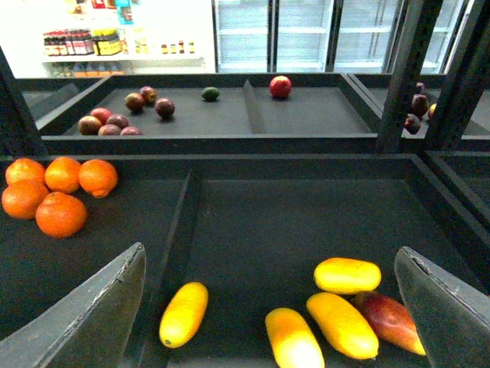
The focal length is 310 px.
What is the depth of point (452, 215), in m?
0.652
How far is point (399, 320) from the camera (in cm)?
45.6
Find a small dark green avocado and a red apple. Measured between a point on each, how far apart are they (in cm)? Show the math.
Small dark green avocado: pixel (210, 93), depth ≈ 139.0 cm
Red apple: pixel (281, 87), depth ≈ 138.6 cm
Offset across the image ≈ 32.6 cm
Depth offset = 139.0 - 138.6 = 0.4 cm
Total distance = √(offset across the image² + depth offset²) = √(32.6² + 0.4²) = 32.6 cm
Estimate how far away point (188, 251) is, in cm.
65.4
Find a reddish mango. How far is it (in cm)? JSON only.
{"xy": [390, 320], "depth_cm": 45.9}
